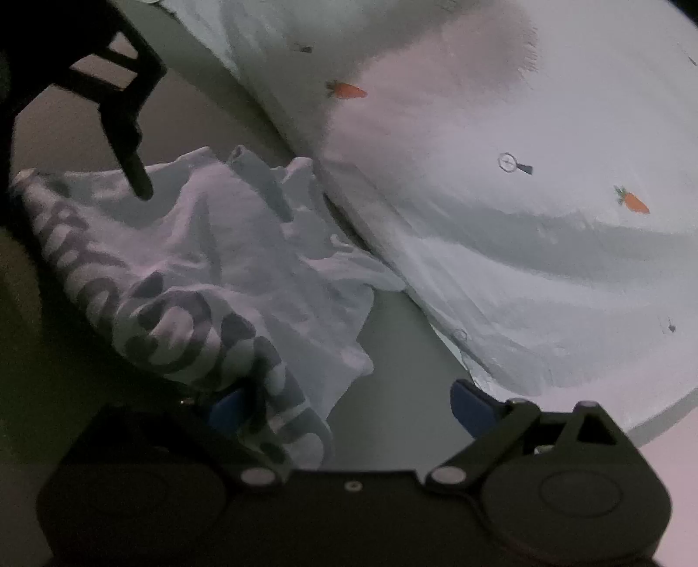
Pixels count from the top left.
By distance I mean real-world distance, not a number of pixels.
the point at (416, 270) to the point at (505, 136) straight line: 25 cm
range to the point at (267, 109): 48 cm
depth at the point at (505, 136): 39 cm
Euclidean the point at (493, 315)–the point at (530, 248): 13 cm
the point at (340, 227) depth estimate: 50 cm
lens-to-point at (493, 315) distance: 50 cm
